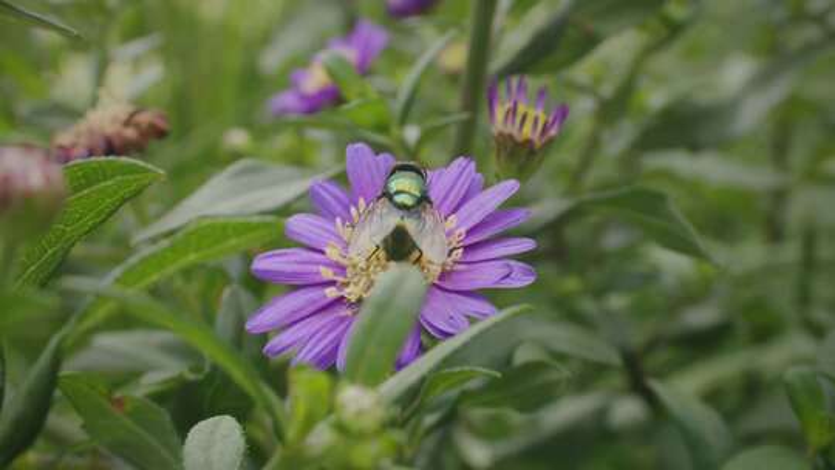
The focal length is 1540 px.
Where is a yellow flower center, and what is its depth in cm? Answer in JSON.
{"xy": [379, 260], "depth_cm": 15.3}
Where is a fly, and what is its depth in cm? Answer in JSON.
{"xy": [401, 221], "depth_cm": 14.3}
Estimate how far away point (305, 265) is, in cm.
15.2
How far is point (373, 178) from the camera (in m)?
0.155
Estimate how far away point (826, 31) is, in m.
0.221
